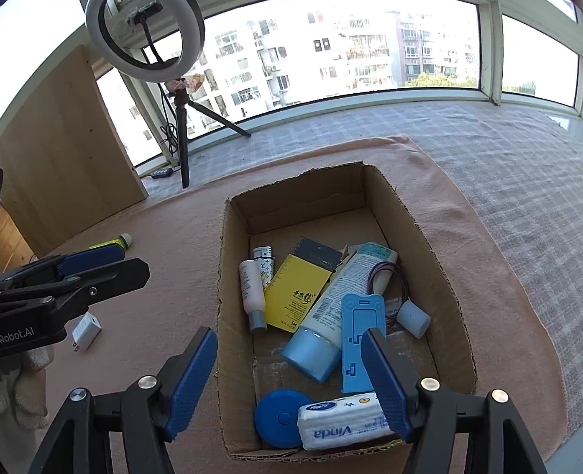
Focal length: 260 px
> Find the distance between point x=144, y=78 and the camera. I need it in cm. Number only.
36.3
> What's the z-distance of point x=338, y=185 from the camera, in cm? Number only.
29.1
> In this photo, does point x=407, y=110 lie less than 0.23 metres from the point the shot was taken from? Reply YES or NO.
NO
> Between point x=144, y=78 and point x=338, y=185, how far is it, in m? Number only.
0.416
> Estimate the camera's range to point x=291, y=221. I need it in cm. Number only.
31.6
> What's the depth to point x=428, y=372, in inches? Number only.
6.5
